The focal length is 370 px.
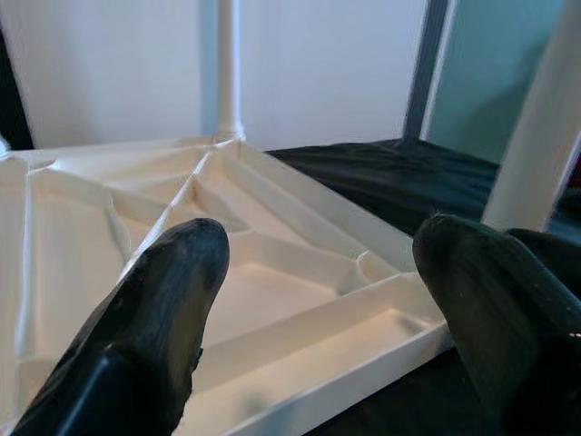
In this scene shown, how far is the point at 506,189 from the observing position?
23.0cm

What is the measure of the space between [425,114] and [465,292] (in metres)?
0.904

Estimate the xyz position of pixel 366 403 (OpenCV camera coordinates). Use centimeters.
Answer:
(4.0, 10.8, 20.8)

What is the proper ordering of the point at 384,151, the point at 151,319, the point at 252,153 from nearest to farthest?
the point at 151,319 < the point at 252,153 < the point at 384,151

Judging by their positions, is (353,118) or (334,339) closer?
(334,339)

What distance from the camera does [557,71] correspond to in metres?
0.196

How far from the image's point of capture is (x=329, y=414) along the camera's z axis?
7.70 inches

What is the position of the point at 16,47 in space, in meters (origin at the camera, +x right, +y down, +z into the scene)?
(-0.365, -0.216, 0.475)

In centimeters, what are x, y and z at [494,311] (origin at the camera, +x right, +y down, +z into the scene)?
(3.7, 1.8, 6.9)

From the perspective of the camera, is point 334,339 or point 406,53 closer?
point 334,339

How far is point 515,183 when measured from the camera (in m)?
0.224

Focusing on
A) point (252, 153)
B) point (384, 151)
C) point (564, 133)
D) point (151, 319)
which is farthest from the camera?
point (384, 151)

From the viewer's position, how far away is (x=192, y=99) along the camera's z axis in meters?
0.616

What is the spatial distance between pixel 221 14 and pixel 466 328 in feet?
1.676

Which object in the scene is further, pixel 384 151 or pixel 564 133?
pixel 384 151

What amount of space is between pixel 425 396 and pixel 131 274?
20.5 centimetres

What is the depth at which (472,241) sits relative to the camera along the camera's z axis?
0.077 metres

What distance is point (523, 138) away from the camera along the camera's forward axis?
0.711 ft

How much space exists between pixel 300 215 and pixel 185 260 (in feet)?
0.852

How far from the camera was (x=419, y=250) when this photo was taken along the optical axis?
99mm

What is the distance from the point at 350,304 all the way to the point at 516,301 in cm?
17.8

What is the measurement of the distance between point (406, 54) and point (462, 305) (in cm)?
89.5

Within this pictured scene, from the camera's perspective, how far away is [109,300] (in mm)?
62
